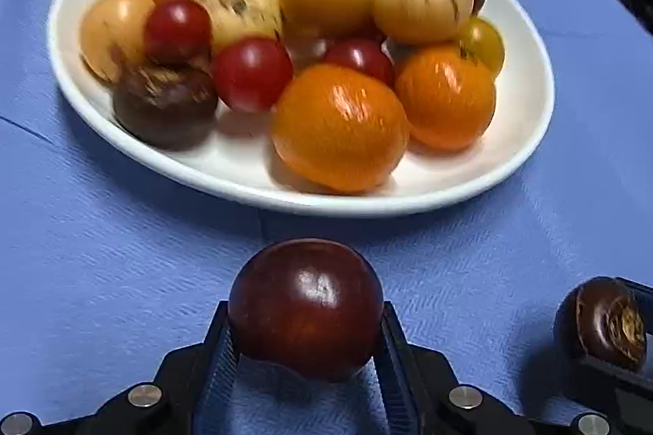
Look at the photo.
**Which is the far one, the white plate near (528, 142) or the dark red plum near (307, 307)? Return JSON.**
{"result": "white plate"}

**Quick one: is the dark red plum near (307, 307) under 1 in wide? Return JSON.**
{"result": false}

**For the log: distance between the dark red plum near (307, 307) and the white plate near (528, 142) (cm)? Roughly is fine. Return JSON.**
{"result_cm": 12}

